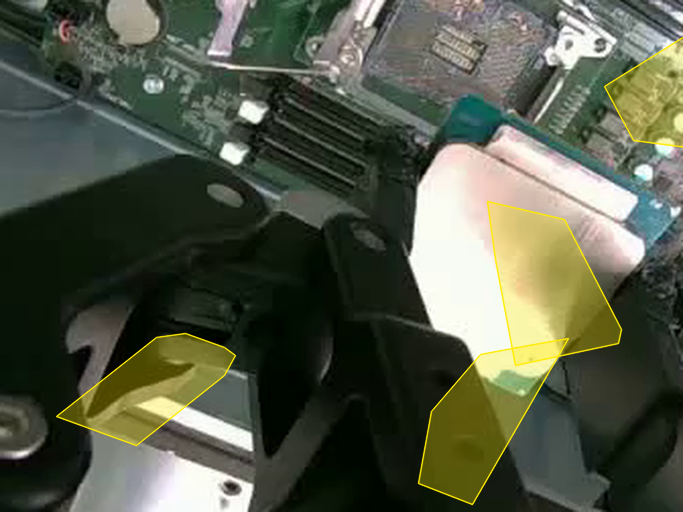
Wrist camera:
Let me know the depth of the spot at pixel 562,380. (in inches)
approx. 13.2 in
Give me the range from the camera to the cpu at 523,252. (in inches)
approx. 5.6 in
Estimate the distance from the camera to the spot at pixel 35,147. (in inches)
approx. 12.2 in
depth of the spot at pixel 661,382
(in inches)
approx. 4.8 in
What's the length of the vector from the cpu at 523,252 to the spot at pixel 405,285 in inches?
approx. 1.9 in
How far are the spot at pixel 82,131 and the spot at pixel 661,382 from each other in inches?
approx. 10.4 in
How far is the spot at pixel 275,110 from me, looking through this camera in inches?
approx. 13.2 in
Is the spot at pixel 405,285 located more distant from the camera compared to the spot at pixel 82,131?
no
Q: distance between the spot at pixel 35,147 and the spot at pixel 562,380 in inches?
approx. 8.8 in
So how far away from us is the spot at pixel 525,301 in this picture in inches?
approx. 5.9 in
